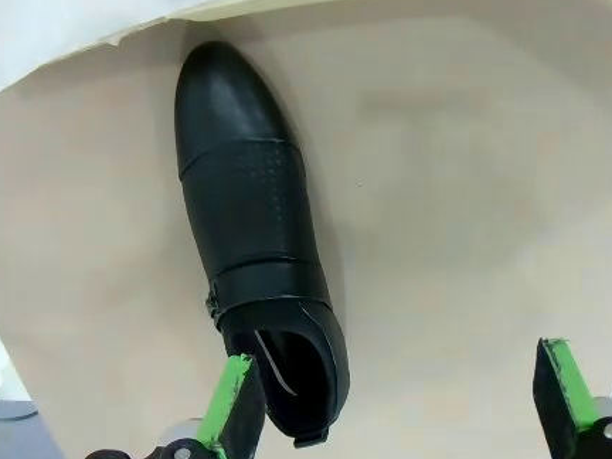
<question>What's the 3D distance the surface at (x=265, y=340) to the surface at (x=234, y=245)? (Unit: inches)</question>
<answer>2.7</answer>
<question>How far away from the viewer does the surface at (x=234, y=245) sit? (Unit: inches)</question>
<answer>12.1</answer>
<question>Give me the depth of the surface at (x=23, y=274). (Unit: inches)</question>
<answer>16.6</answer>
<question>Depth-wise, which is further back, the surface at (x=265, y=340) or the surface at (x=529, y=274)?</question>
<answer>surface at (x=529, y=274)</answer>
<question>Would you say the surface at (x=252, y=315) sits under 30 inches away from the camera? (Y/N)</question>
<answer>Y.</answer>
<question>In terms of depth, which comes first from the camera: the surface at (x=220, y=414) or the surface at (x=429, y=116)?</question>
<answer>surface at (x=220, y=414)</answer>
